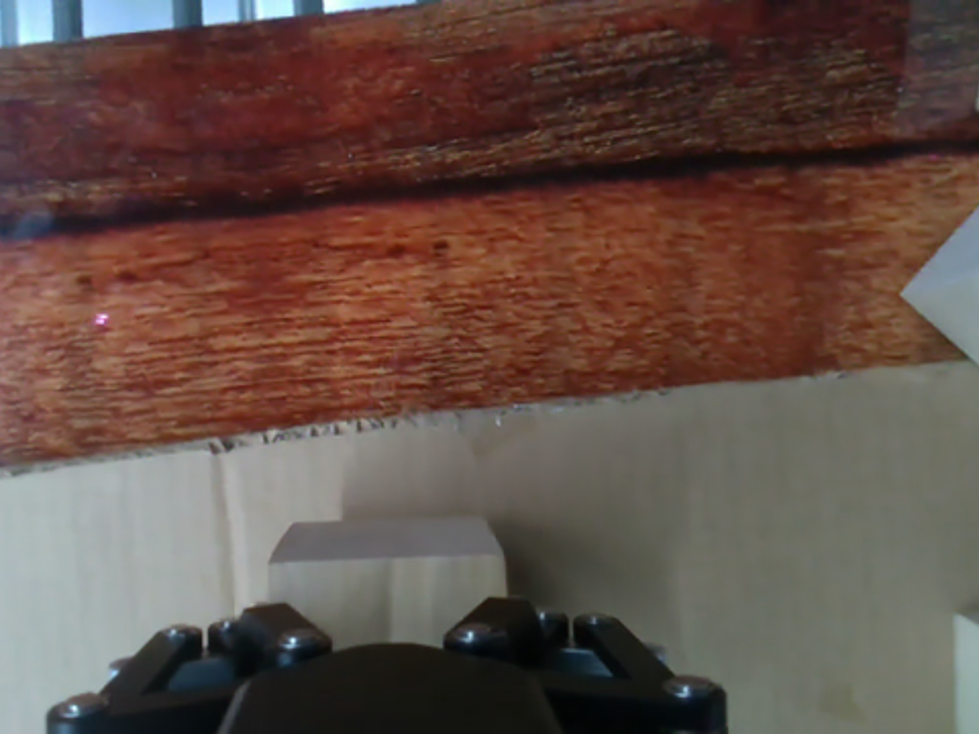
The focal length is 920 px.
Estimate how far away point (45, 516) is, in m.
0.305
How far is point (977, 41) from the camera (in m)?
0.294
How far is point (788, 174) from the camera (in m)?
0.298
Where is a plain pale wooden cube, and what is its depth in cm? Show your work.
Pixel: (386, 580)
Endpoints: (270, 586), (504, 578)
Size in pixels = √((504 - 270)² + (586 - 578)²) = 234 px
Real size ≈ 5.3 cm
Depth = focal length × real size / size in pixels = 920 × 5.3 / 234 = 20.8 cm
